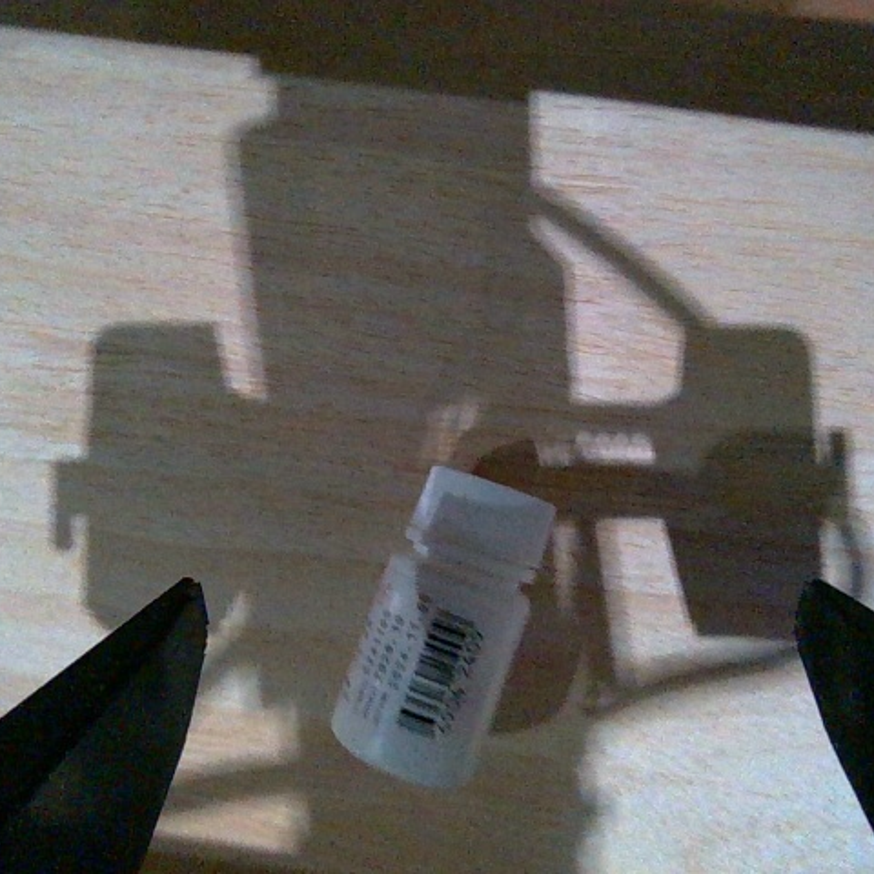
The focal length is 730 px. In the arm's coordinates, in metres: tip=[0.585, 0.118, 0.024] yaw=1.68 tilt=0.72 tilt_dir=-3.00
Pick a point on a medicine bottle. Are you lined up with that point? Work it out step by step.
Medicine bottle: at (443, 638)
Spot straight below the gripper: (486, 604)
Offset right in the picture ~ -0.008 m
Offset up in the picture ~ -0.006 m
Picture right, in the arm's axes = (cos(yaw), sin(yaw)) = (cos(1.68), sin(1.68)) = (-0.109, 0.994)
Picture up, in the arm's axes = (-sin(yaw), cos(yaw)) = (-0.994, -0.109)
Move = offset right * picture right + offset up * picture up = -0.008 * (-0.109, 0.994) + (-0.006) * (-0.994, -0.109) = (0.007, -0.007) m
Goal = tip + move = (0.585, 0.118) + (0.007, -0.007) = (0.592, 0.111) m
Distance to move = sqrt(0.007**2 + (-0.007)**2) = 0.010 m
Lined up (within 0.02 m)? 0.010 < 0.02, so yes
